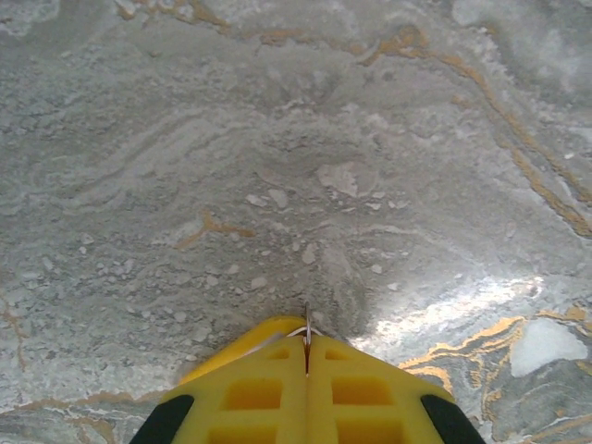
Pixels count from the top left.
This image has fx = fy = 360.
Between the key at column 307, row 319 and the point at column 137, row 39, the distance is 8.1cm.
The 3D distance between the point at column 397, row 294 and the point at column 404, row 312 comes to 0.6cm.
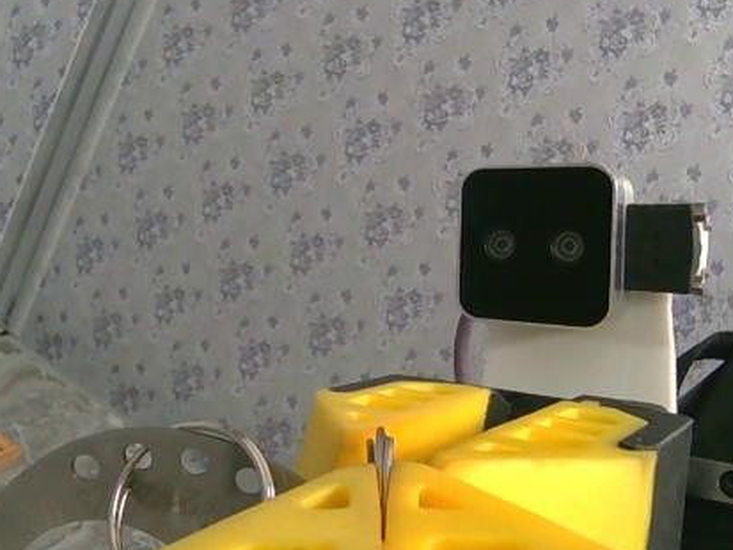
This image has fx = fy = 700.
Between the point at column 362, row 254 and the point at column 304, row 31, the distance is 23.7cm.
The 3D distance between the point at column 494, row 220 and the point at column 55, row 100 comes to 70.1cm.
